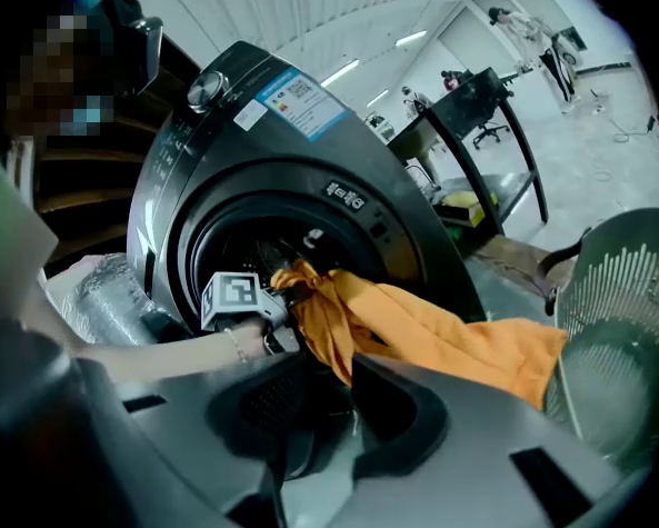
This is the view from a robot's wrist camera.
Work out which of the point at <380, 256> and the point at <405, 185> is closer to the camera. the point at <405, 185>
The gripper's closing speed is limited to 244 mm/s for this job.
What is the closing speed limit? 244 mm/s
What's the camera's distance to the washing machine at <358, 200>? ~21.3cm
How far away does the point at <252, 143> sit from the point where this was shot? ~17.7cm
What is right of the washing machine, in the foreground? a basket with slotted sides
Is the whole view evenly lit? no, the edges are dark
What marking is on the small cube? It has a black and white square fiducial-style pattern.
